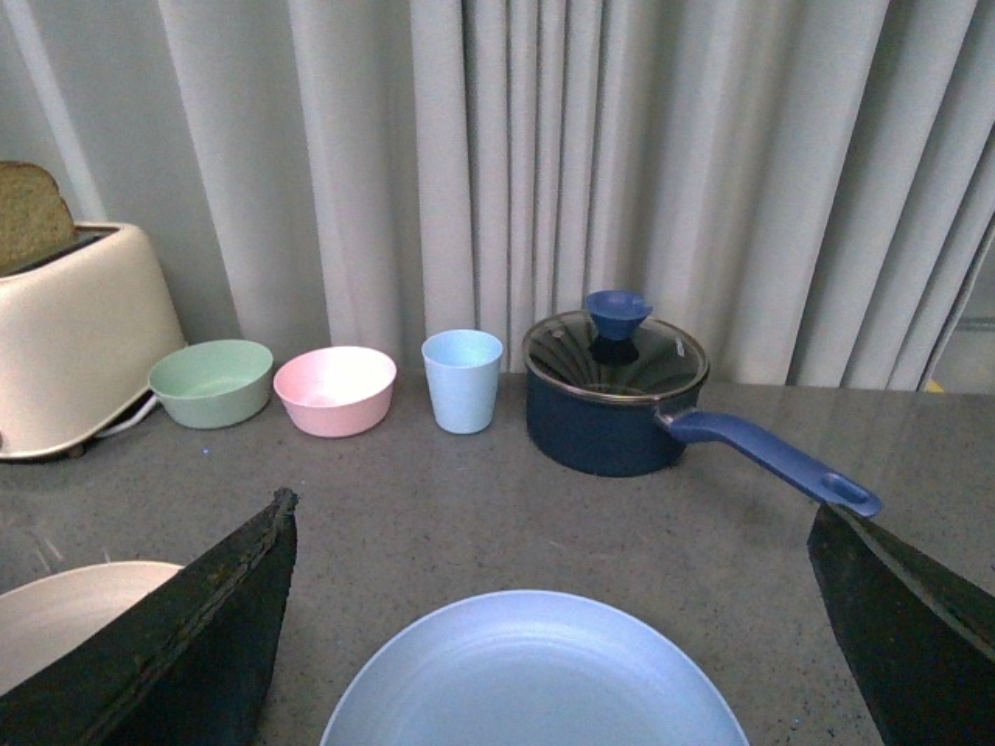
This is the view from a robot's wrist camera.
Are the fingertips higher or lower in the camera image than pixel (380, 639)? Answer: The fingertips are higher in the camera image.
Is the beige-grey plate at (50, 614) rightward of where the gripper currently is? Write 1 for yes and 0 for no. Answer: 0
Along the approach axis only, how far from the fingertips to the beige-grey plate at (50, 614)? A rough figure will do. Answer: Something like 19 cm.
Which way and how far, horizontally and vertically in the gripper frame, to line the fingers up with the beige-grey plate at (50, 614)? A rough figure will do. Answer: Go 30 cm left and 26 cm down.
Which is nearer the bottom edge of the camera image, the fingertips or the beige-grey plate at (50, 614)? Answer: The beige-grey plate at (50, 614) is closer to the bottom edge than the fingertips.
